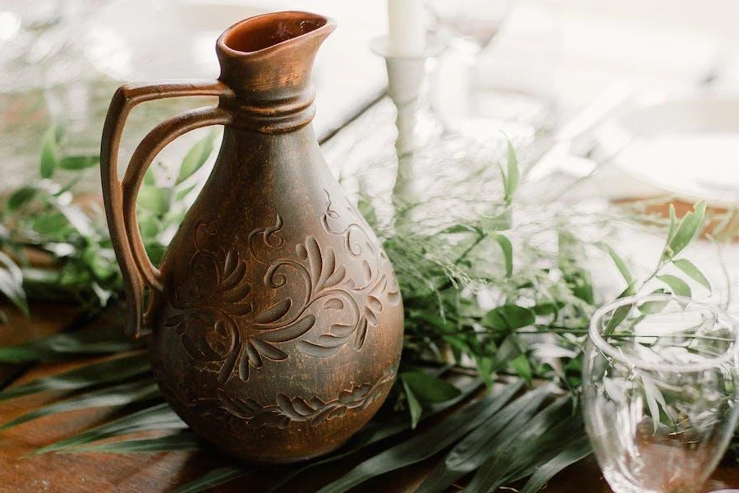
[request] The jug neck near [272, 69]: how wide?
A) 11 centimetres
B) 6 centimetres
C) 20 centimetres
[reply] B
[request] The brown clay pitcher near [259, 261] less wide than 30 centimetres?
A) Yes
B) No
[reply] A
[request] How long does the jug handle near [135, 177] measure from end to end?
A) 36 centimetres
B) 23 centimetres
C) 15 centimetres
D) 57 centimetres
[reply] C
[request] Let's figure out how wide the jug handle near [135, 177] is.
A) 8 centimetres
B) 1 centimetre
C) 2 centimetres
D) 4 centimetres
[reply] A
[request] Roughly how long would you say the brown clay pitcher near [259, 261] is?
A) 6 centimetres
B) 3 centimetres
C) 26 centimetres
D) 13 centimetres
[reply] C
